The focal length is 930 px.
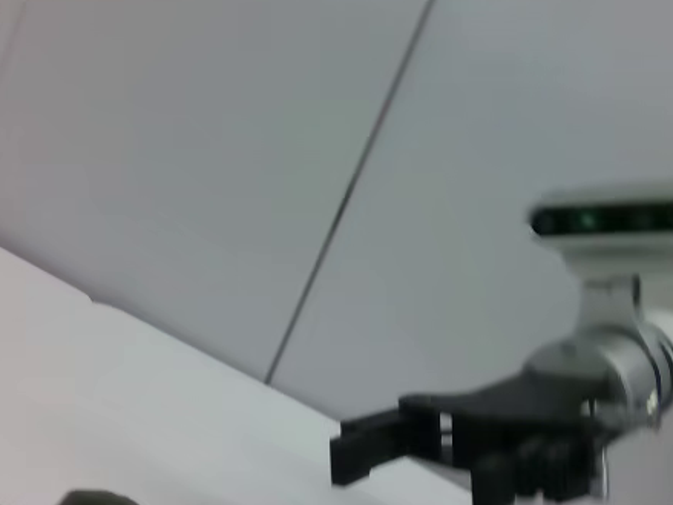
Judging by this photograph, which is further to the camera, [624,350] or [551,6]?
[551,6]

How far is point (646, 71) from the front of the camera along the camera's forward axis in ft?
2.521

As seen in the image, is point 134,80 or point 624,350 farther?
point 134,80

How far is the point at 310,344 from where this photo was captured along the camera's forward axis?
2.776ft

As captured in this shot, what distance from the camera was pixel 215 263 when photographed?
0.862 m

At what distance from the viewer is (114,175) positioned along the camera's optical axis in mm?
881

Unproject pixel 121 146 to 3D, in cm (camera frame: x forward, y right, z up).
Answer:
(87.7, -20.2, 10.0)

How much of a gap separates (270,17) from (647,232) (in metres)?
0.458

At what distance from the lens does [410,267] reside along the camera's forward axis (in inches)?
32.33

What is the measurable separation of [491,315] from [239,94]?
0.299 metres

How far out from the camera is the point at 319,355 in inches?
33.26

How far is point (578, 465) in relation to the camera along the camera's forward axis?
427 millimetres

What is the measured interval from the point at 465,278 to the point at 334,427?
0.572 ft

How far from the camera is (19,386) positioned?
24.02 inches

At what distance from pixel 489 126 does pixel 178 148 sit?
283 mm

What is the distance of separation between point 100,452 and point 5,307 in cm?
22.7

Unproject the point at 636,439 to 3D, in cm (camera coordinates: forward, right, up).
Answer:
(78.8, 25.0, -15.7)

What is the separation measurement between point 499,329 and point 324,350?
0.157 m

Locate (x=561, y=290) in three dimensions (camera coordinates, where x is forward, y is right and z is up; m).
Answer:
(0.794, 0.189, -0.032)

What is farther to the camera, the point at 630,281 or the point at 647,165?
the point at 647,165

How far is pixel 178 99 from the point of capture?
0.861 metres
